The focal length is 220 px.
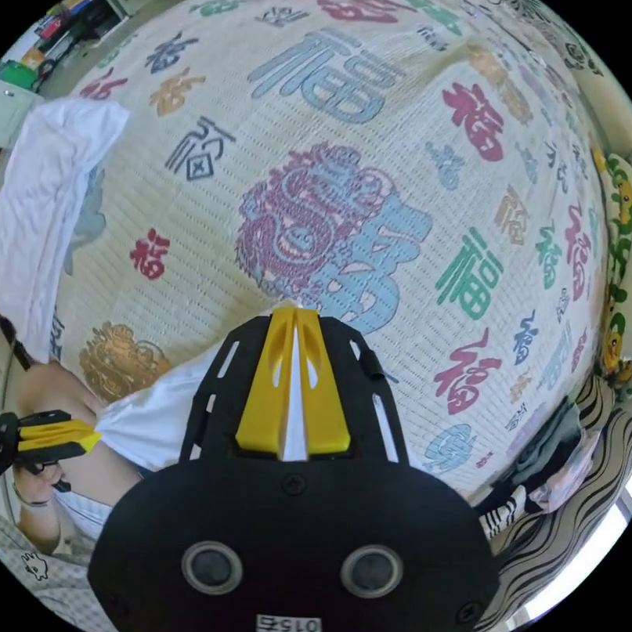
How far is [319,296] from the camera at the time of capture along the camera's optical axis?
0.213m

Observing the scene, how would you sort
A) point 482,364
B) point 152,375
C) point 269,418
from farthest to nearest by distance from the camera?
point 482,364
point 152,375
point 269,418

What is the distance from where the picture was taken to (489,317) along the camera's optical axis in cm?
24.5

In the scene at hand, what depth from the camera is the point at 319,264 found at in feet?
0.674

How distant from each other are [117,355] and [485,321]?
47.7cm

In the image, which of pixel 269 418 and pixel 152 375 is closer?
pixel 269 418

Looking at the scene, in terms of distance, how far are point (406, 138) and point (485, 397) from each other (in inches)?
14.71

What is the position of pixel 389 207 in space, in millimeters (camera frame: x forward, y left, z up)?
(199, -75, 108)

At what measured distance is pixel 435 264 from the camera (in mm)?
219

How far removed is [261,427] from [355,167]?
0.224 meters

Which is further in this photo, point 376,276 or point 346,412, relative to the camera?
point 376,276

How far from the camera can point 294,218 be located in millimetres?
192

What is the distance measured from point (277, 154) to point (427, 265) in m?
0.188

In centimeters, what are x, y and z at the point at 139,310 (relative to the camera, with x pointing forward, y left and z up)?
(19.4, 19.4, 0.6)

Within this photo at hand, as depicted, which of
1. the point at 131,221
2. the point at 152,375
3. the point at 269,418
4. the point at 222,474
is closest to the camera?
the point at 222,474

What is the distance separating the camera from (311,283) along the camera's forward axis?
8.23 inches

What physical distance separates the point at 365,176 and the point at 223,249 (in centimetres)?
15.5

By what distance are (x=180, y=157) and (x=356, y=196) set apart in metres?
0.182

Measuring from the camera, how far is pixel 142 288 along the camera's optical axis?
0.619 feet

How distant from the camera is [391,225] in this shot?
8.04 inches

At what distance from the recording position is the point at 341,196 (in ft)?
0.628

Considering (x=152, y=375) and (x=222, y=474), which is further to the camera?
(x=152, y=375)

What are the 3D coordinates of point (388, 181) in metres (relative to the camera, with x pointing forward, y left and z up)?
(0.192, -0.075, 0.134)
